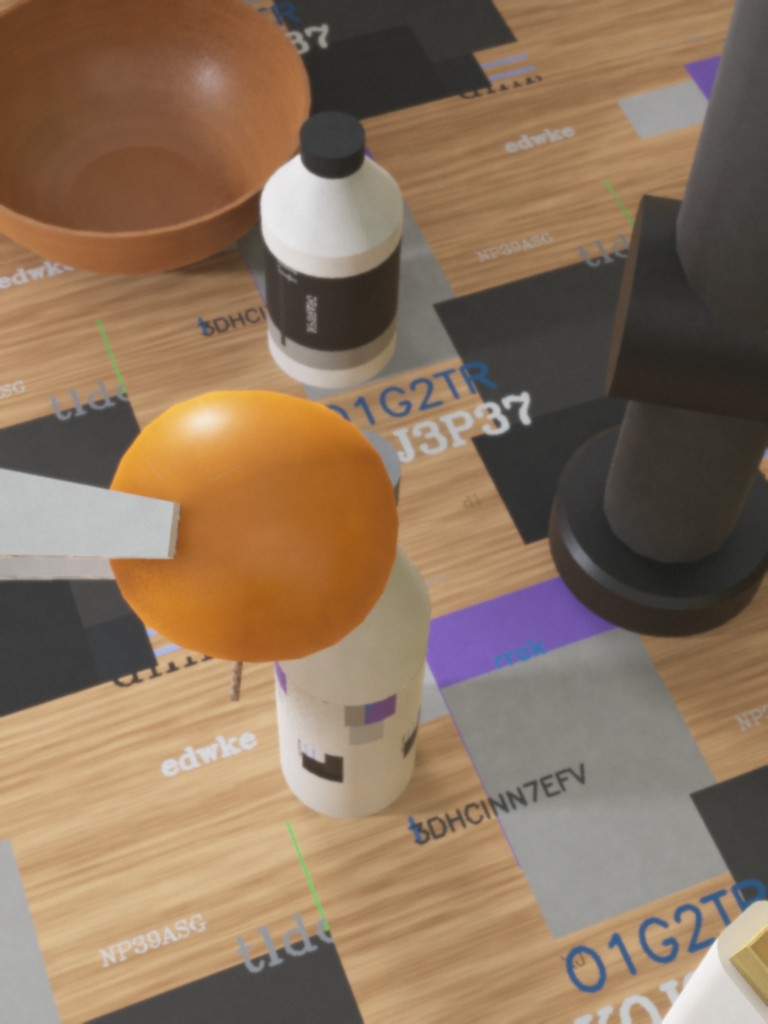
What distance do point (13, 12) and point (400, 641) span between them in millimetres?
472

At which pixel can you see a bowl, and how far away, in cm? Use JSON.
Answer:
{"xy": [142, 128], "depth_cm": 89.1}

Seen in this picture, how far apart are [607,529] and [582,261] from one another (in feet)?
0.654

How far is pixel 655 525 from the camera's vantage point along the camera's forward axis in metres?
0.692

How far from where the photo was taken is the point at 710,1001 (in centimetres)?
29.1

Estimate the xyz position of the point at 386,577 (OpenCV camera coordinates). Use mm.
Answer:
(1, 16, 387)

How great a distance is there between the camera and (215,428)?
14.46 inches

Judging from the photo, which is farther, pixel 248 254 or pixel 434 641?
pixel 248 254

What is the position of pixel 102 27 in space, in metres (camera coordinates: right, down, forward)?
(-0.159, -0.273, 0.873)

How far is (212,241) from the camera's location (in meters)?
0.783

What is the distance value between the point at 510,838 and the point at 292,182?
0.313 m

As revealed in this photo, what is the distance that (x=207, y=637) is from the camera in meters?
0.372

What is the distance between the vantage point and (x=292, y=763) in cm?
65.6

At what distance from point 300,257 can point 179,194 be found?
0.174m

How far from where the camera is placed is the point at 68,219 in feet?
2.806

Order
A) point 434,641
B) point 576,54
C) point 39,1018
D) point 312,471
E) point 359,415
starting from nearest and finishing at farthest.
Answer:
point 312,471 < point 39,1018 < point 434,641 < point 359,415 < point 576,54

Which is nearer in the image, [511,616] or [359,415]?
[511,616]

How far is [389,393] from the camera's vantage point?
31.64 inches
